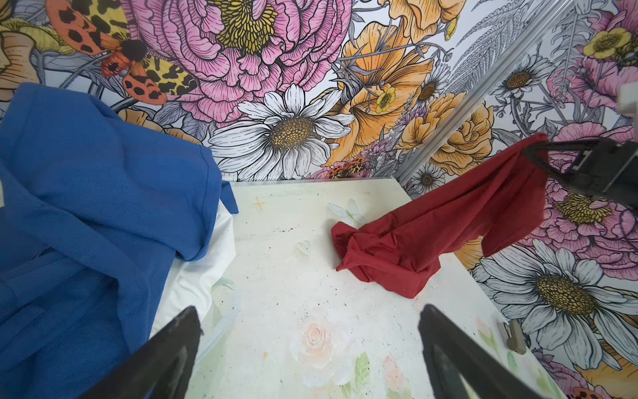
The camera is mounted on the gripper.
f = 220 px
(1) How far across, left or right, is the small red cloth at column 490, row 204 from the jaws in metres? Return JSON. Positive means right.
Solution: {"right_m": 0.317}
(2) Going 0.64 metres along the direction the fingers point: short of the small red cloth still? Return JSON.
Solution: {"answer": false}
